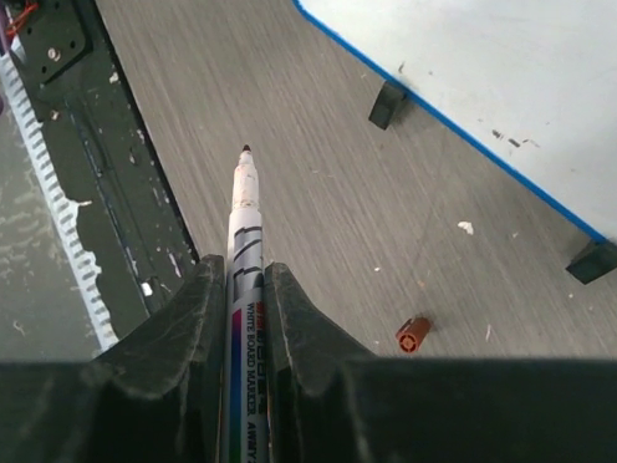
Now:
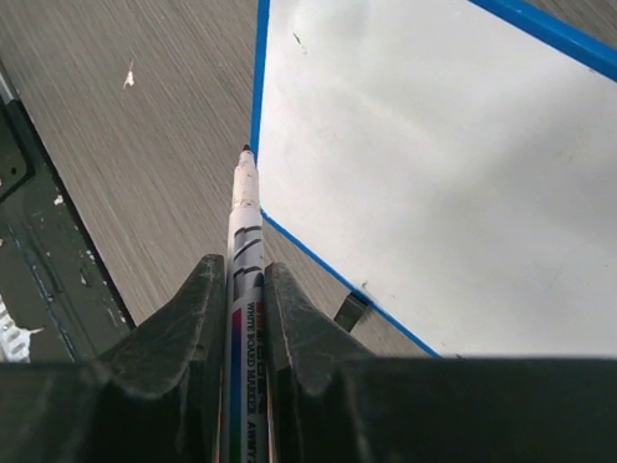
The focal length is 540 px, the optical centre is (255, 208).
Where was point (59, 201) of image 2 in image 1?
[114, 78]
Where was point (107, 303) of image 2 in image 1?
[153, 182]
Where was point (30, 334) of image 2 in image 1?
[78, 206]
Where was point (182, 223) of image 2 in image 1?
[233, 109]
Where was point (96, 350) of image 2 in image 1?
[139, 227]
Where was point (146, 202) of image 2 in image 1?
[199, 85]
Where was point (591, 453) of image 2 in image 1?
on the gripper
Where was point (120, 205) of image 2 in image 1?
[173, 87]
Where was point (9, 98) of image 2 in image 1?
out of view
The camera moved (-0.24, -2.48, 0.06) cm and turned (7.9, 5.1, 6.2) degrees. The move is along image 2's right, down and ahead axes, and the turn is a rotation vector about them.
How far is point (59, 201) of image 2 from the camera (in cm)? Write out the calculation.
Same point in image 1: (114, 78)
Lens distortion: small
With the camera's turn undone = (114, 78) rotated by (-7.9, -5.1, -6.2) degrees = (56, 171)
Disparity in y = 171 - 201 = -30 px
Pixels from centre = 171 - 208 = -37 px
Depth = (focal length × move down - pixels from centre × move ahead) / disparity = (540 × (-2.48) - (-37) × 0.06) / (-30) = (-1339.2 - (-2.22)) / (-30) = -1336.98 / (-30) = 44.6 cm
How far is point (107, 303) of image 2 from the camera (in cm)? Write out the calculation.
Same point in image 1: (153, 182)
Lens distortion: small
With the camera's turn undone = (153, 182) rotated by (-7.9, -5.1, -6.2) degrees = (103, 271)
Disparity in y = 271 - 303 = -32 px
Pixels from centre = 271 - 208 = 63 px
Depth = (focal length × move down - pixels from centre × move ahead) / disparity = (540 × (-2.48) - 63 × 0.06) / (-32) = (-1339.2 - 3.78) / (-32) = -1342.98 / (-32) = 42.0 cm
